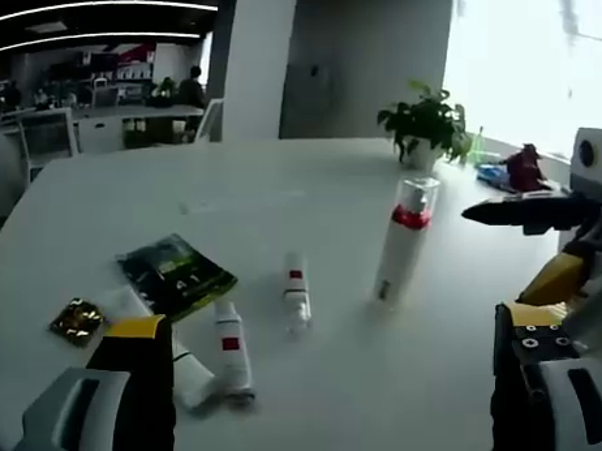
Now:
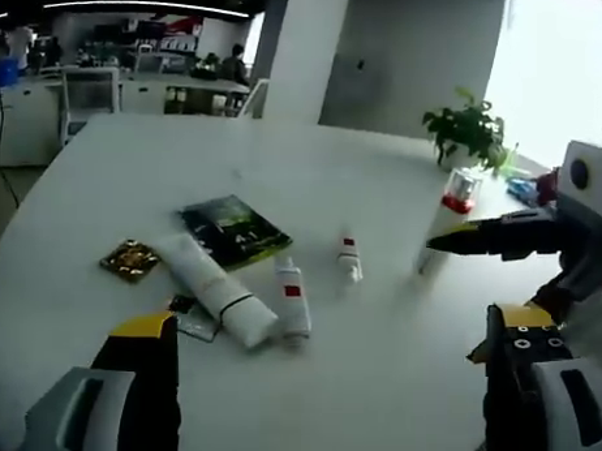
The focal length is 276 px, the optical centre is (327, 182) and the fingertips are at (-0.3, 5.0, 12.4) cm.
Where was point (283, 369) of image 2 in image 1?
[231, 428]
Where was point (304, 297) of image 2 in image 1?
[244, 350]
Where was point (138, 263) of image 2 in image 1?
[84, 324]
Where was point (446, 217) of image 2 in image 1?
[395, 236]
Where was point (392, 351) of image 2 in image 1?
[351, 395]
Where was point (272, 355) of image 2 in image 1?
[219, 414]
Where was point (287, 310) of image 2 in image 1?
[225, 367]
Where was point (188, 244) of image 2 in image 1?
[129, 298]
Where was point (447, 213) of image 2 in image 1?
[399, 230]
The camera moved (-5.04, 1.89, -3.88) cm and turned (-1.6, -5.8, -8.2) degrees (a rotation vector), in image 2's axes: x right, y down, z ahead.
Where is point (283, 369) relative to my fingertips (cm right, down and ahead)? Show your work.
In image 1: (231, 428)
Lens distortion: too large to triangulate
Estimated depth: about 19.7 cm
Right of the camera: about -3.8 cm
Down from the camera: about 16.2 cm
From the fingertips = (right, down, depth) - fingertips = (-3.8, 16.2, 19.7) - (-0.3, 5.0, 12.4) = (-3.5, 11.2, 7.3) cm
Is that point where the fingertips would close? no
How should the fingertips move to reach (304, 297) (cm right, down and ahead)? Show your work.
In image 1: (244, 350)
Lens distortion: too large to triangulate
Estimated depth: about 25.5 cm
Right of the camera: about -2.3 cm
Down from the camera: about 11.3 cm
From the fingertips = (right, down, depth) - fingertips = (-2.3, 11.3, 25.5) - (-0.3, 5.0, 12.4) = (-2.0, 6.3, 13.1) cm
Is that point where the fingertips would close? no
